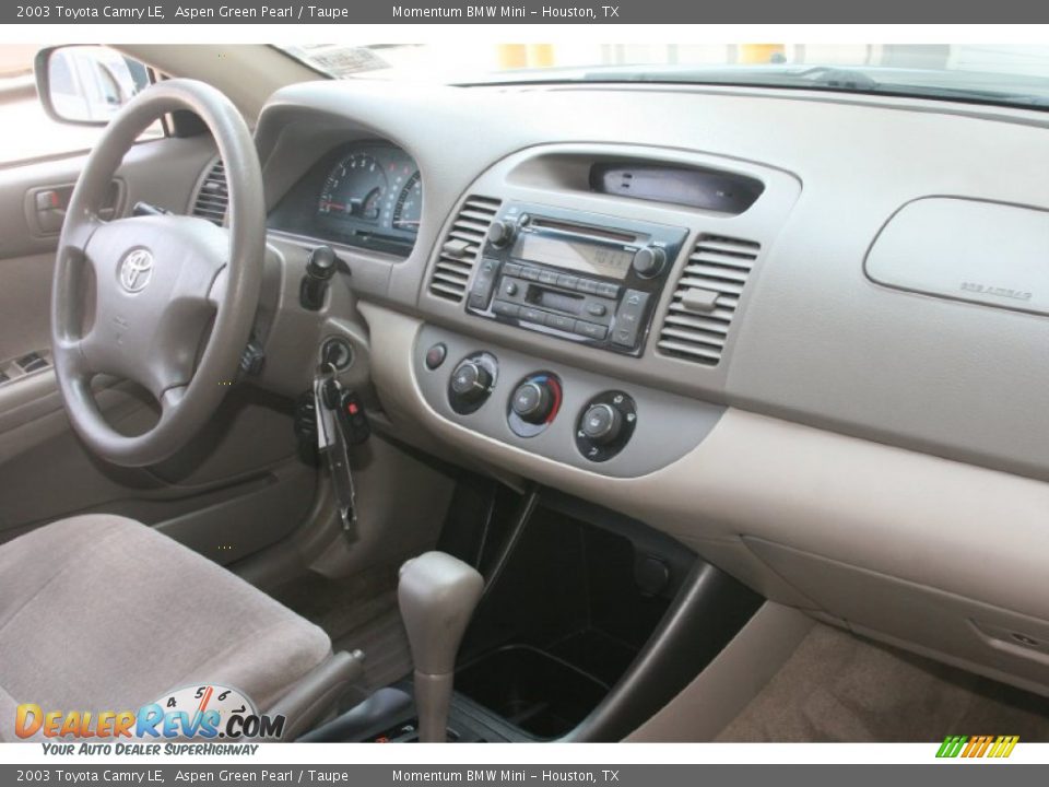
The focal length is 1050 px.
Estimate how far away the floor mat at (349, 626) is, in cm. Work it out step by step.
Edge pixels: (272, 592), (396, 592)
Actual size ≈ 25.4 cm
Apparent size = 396 - 272 = 124 px
Distance from the camera = focal length · actual size / apparent size = 1050 · 25.4 / 124 = 215.1 cm
